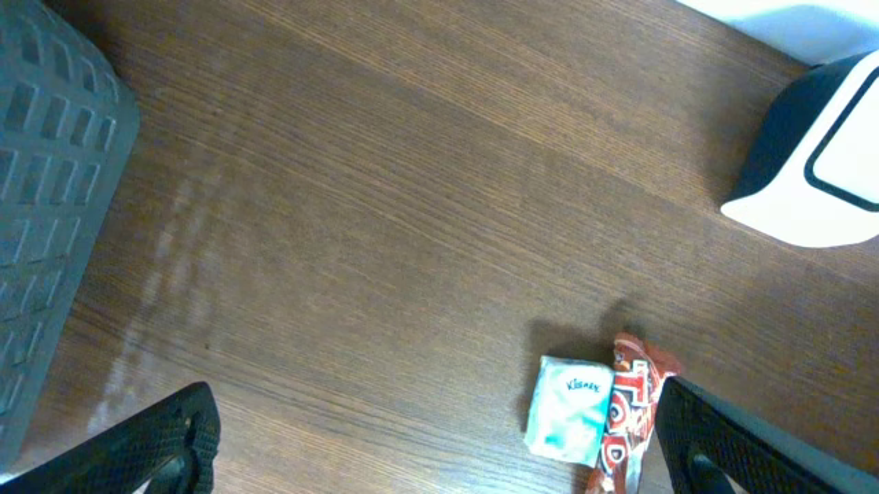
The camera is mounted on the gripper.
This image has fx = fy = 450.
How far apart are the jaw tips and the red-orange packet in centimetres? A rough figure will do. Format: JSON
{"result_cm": 29}
